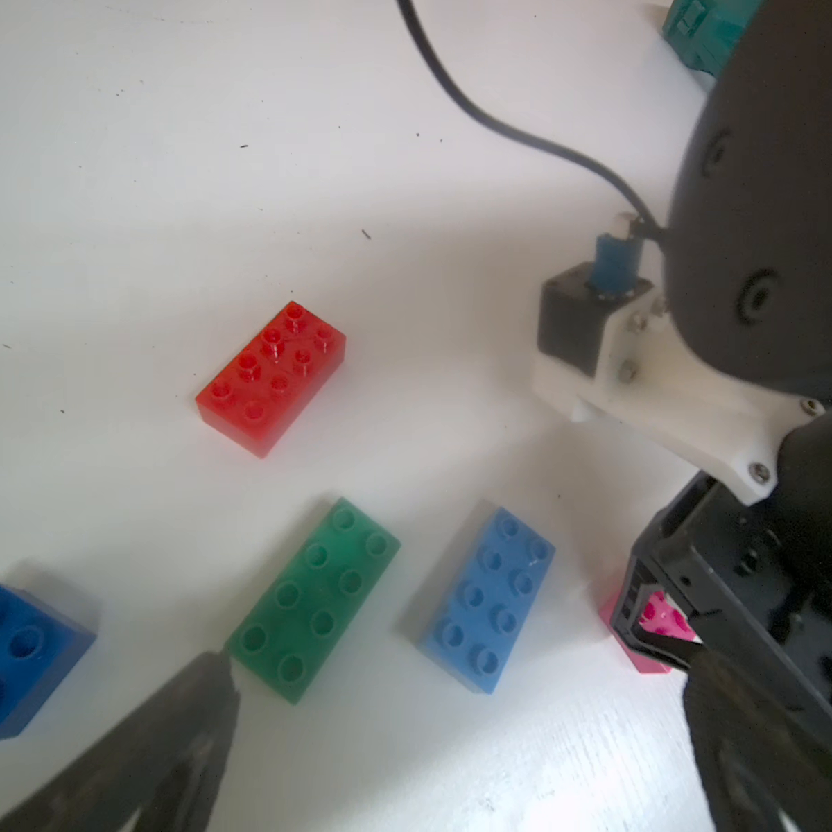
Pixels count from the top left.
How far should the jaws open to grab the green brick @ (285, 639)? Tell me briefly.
Approximately 3.0cm.

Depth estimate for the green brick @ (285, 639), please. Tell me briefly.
About 16.2cm.

